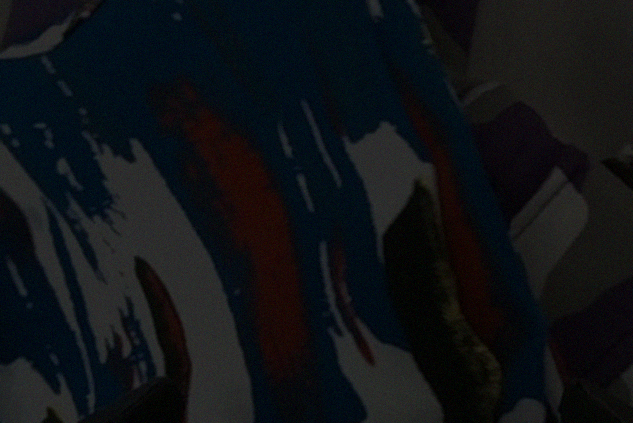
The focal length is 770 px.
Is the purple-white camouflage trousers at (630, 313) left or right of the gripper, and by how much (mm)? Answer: right by 83 mm
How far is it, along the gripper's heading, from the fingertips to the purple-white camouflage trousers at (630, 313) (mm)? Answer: ~72 mm
